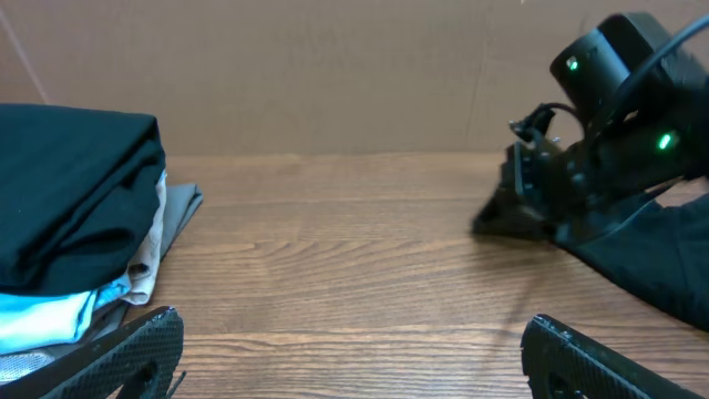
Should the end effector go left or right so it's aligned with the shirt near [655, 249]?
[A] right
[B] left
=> A
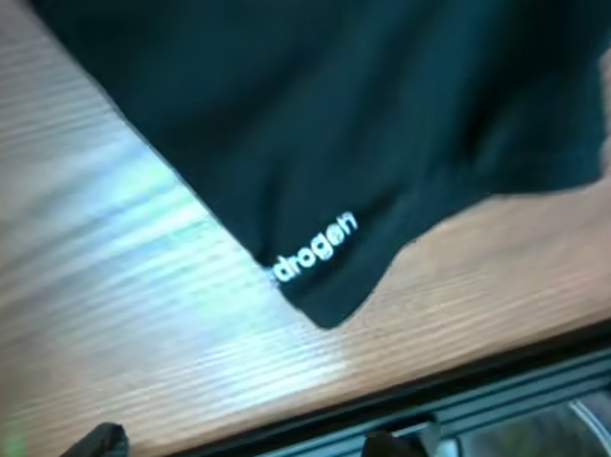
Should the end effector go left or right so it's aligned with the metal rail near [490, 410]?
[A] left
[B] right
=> B
